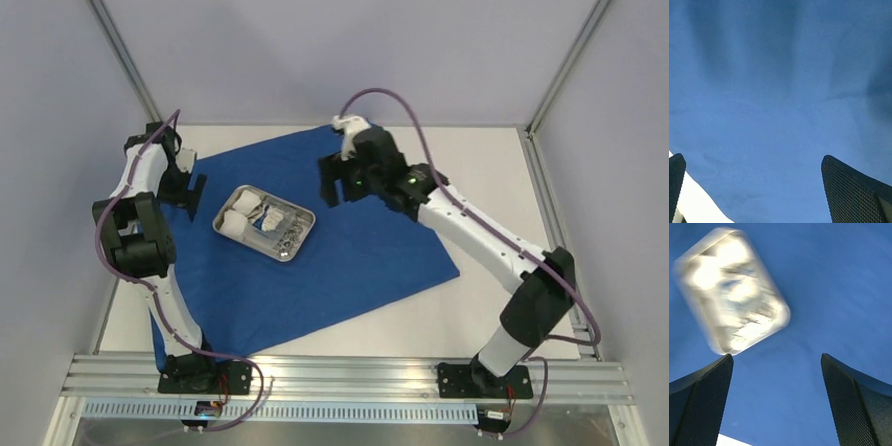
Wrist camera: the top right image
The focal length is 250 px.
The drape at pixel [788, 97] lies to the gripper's right.
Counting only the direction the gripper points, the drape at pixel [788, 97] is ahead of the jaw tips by 2.3 in.
